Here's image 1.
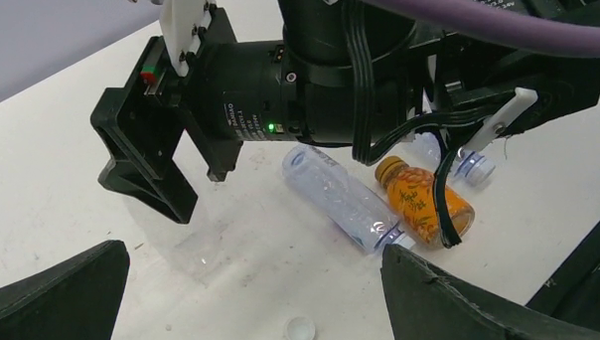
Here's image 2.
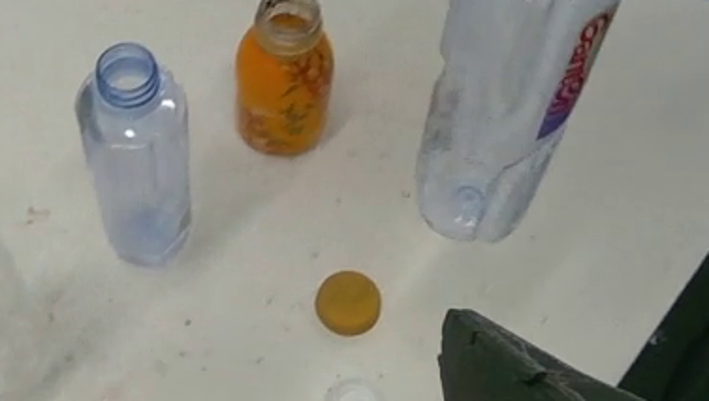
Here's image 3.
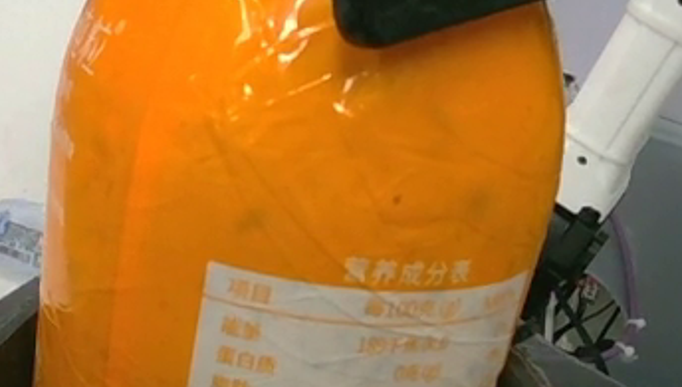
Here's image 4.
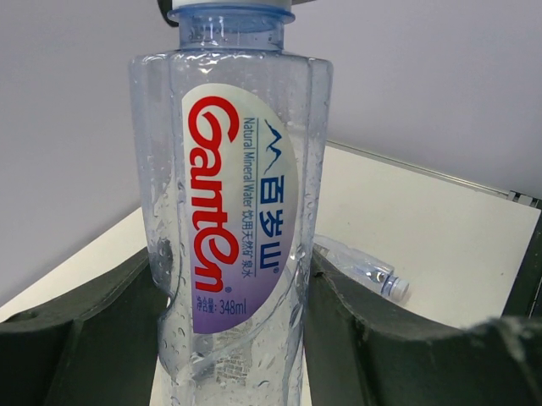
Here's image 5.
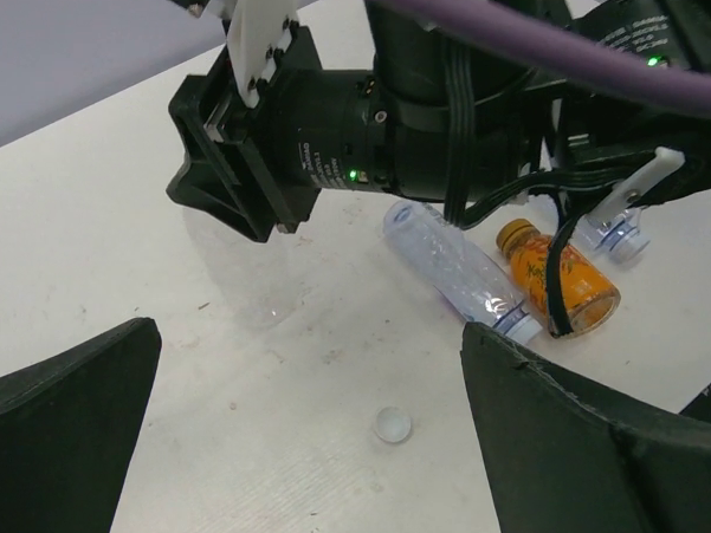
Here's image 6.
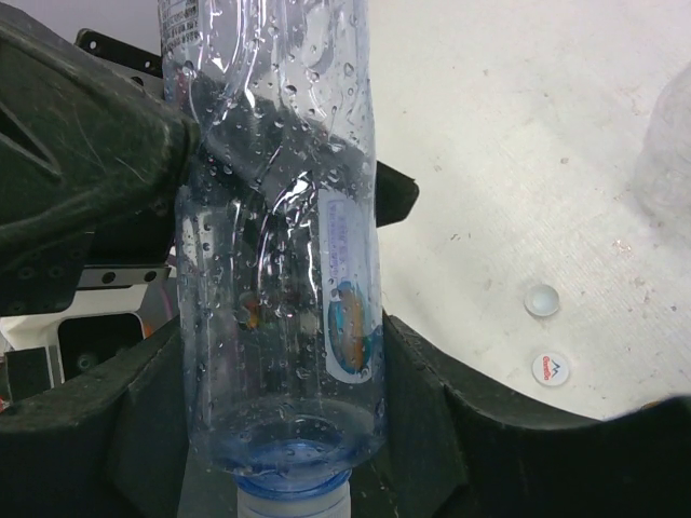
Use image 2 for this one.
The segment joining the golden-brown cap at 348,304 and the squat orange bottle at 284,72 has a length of 15 centimetres.
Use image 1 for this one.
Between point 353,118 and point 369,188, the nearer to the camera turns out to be point 353,118.
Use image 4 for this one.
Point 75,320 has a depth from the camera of 7 centimetres.
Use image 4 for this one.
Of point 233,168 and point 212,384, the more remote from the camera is point 212,384.
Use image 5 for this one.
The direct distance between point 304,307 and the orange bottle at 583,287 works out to 26 centimetres.
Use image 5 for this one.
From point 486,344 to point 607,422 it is 5 centimetres.
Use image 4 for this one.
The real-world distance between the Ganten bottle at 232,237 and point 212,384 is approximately 5 centimetres.
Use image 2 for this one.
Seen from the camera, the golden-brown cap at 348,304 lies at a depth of 51 centimetres.
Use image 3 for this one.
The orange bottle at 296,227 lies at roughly 8 centimetres from the camera.
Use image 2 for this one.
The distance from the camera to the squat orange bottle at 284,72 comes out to 49 centimetres.
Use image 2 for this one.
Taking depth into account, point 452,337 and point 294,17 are 36 centimetres apart.
